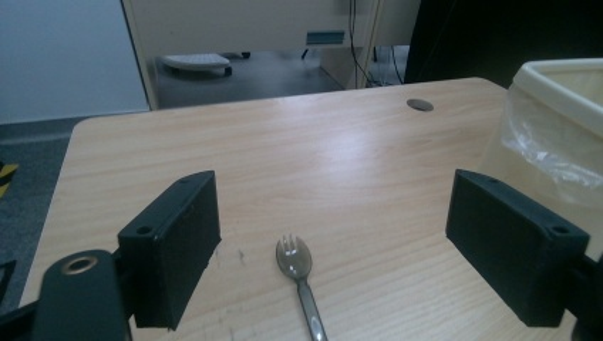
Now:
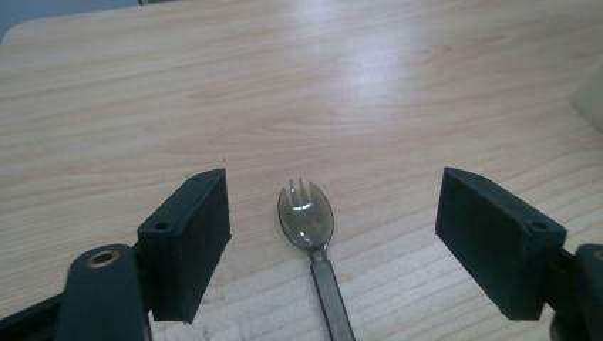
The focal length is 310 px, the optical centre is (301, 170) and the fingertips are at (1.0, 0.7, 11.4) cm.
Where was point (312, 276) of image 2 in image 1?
[298, 295]
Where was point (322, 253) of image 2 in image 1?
[304, 281]
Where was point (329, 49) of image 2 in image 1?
[308, 146]
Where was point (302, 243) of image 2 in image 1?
[291, 275]
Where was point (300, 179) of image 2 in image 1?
[290, 234]
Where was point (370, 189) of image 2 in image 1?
[336, 243]
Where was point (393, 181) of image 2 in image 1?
[351, 237]
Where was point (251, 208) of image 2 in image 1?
[257, 254]
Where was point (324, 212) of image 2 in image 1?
[306, 256]
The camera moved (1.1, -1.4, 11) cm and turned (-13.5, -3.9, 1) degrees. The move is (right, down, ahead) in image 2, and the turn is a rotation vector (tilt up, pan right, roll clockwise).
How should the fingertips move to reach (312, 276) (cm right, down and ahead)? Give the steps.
In image 1: (298, 295)
Lens distortion: small
Corrected for the turn = (298, 295) rotated by (13.5, 3.9, -1) degrees = (320, 216)
Disparity in y = 216 - 276 = -60 px
Pixels from centre = 216 - 170 = 46 px
Depth = (focal length * move down - pixels from centre * move ahead) / disparity = (310 * (-1.4) - 46 * 11) / (-60) = (-434 - 506) / (-60) = -940 / (-60) = 15.7 cm
Right of the camera = (x - centre x) * depth / focal length = (312 - 301) * 15.7 / 310 = 0.6 cm
Down from the camera = (y - centre y) * depth / focal length = (276 - 170) * 15.7 / 310 = 5.4 cm
From the fingertips = (right, down, depth) - fingertips = (0.6, 5.4, 15.7) - (1.0, 0.7, 11.4) = (-0.4, 4.7, 4.3) cm
Would closing now pinch that exact spot? no
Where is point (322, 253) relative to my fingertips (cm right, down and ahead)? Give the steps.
In image 1: (304, 281)
Lens distortion: small
Corrected for the turn = (304, 281) rotated by (13.5, 3.9, -1) degrees = (326, 204)
Disparity in y = 204 - 253 = -49 px
Pixels from centre = 204 - 170 = 34 px
Depth = (focal length * move down - pixels from centre * move ahead) / disparity = (310 * (-1.4) - 34 * 11) / (-49) = (-434 - 374) / (-49) = -808 / (-49) = 16.5 cm
Right of the camera = (x - centre x) * depth / focal length = (322 - 301) * 16.5 / 310 = 1.1 cm
Down from the camera = (y - centre y) * depth / focal length = (253 - 170) * 16.5 / 310 = 4.4 cm
From the fingertips = (right, down, depth) - fingertips = (1.1, 4.4, 16.5) - (1.0, 0.7, 11.4) = (0.1, 3.7, 5.1) cm
Would closing now pinch that exact spot? no
